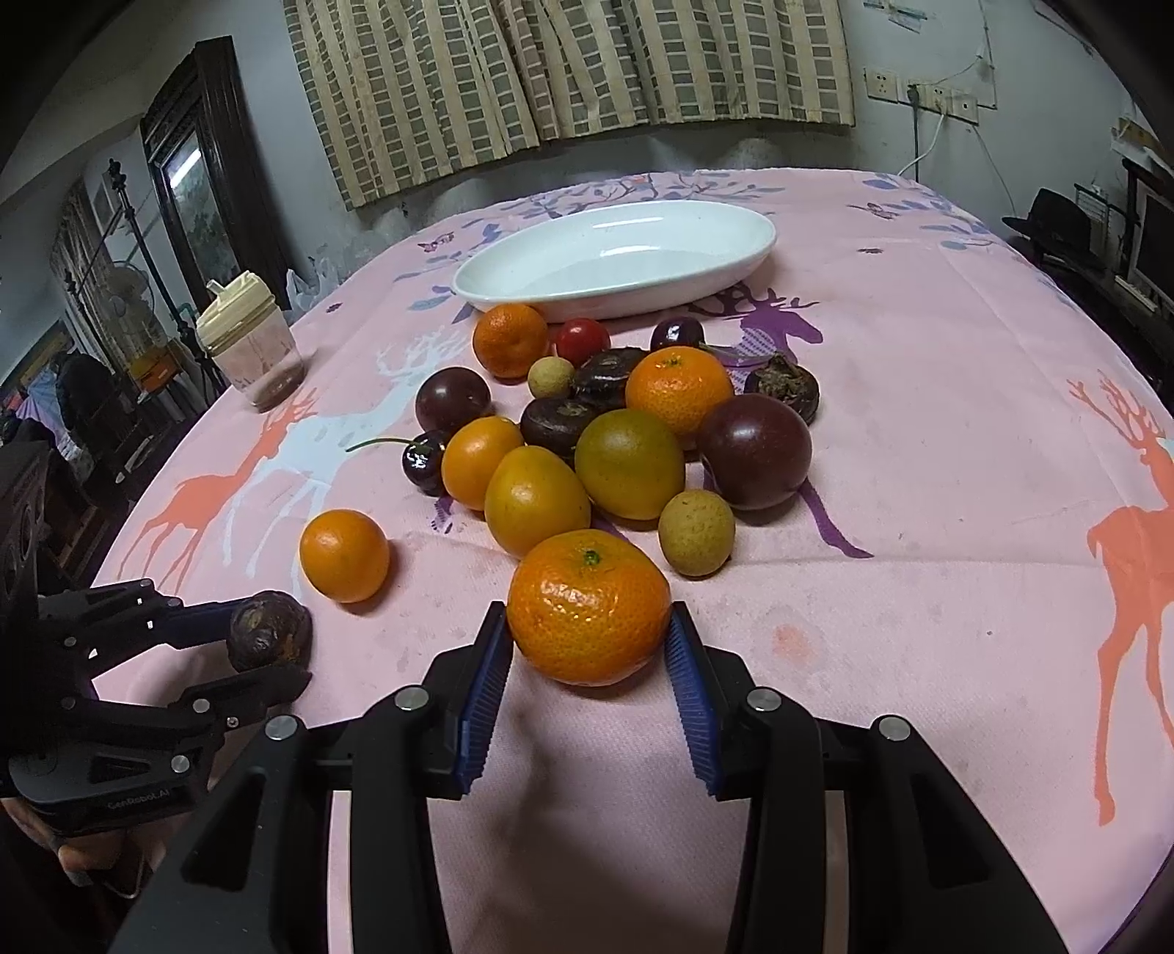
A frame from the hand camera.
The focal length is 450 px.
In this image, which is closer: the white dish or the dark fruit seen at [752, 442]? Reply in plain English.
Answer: The dark fruit is nearer the lens.
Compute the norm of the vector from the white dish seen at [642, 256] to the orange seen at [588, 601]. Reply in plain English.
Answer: Just about 33.3cm.
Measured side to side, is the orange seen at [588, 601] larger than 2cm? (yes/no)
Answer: Yes.
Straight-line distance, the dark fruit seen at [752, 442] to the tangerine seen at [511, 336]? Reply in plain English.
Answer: Estimated: 15.3cm.
